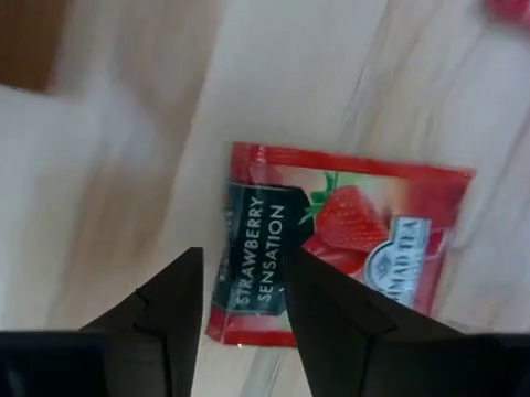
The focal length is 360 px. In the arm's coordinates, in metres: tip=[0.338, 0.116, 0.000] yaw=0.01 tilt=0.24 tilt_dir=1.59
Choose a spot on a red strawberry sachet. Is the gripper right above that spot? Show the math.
Red strawberry sachet: pixel (338, 248)
Where the gripper would land: (246, 263)
Error right in the image: about 0.029 m
Error up in the image: about 0.005 m
Image right, in the arm's axes = (cos(yaw), sin(yaw)) = (cos(0.01), sin(0.01)) = (1.000, 0.010)
Image up, in the arm's axes = (-sin(yaw), cos(yaw)) = (-0.010, 1.000)
Move = error right * image right + error up * image up = 0.029 * (1.000, 0.010) + 0.005 * (-0.010, 1.000) = (0.029, 0.005) m
Goal = tip + move = (0.338, 0.116) + (0.029, 0.005) = (0.367, 0.121) m
Length of the move = sqrt(0.029^2 + 0.005^2) = 0.029 m
Lined up (within 0.02 m)? 0.029 >= 0.02, so no
